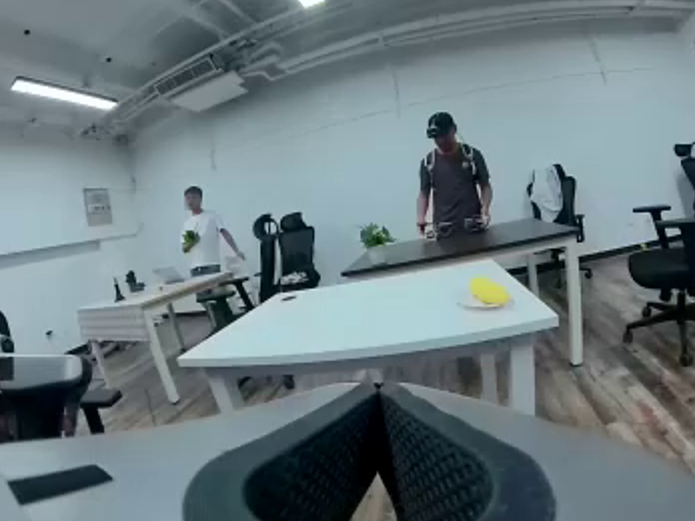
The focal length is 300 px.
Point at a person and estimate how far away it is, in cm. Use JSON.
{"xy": [447, 185], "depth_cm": 214.5}
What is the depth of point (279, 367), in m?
0.68
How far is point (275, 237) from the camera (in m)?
2.05
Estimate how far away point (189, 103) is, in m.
3.56
